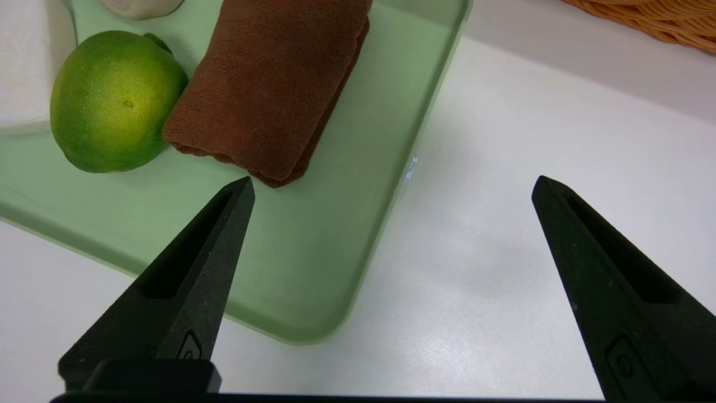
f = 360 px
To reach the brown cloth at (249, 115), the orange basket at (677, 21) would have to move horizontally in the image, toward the left.
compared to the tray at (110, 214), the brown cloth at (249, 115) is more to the right in this shot.
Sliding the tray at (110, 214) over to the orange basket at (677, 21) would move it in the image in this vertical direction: up.
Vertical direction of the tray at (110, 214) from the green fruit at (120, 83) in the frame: down
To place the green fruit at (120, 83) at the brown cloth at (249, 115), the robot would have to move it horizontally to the right in the image.
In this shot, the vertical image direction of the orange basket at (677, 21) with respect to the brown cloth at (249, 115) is up.
